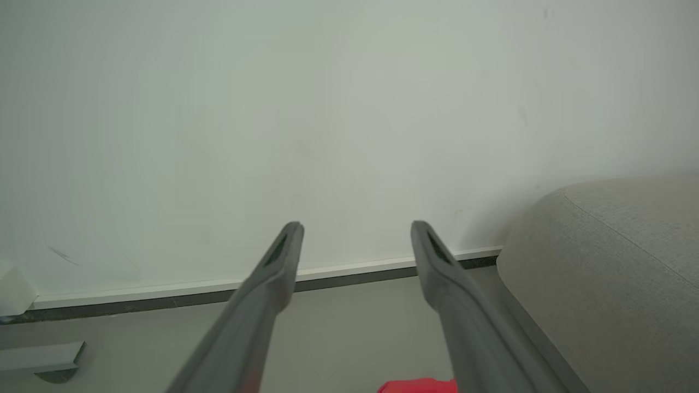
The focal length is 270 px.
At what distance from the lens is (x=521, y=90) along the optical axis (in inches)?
19.38

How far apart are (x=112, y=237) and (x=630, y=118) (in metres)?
1.129

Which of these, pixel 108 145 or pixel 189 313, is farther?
pixel 189 313

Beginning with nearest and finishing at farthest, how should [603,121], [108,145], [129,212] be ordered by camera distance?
[108,145] → [129,212] → [603,121]

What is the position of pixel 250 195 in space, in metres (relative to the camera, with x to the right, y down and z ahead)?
(-0.185, -0.024, 0.497)

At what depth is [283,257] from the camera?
8.5cm

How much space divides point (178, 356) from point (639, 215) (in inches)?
33.29

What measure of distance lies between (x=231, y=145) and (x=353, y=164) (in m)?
0.214

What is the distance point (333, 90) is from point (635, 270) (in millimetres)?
513

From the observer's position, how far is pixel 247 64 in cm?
38.2

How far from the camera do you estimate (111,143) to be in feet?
1.309

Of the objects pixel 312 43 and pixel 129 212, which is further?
pixel 129 212

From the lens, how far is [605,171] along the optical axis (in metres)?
0.658

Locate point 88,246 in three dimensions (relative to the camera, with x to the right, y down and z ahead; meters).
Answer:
(-0.495, 0.074, 0.483)

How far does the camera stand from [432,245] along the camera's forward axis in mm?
92

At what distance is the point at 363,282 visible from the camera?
69.6 centimetres

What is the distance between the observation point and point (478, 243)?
0.716 m

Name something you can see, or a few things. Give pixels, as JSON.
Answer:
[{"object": "red clothing", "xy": [417, 387]}]
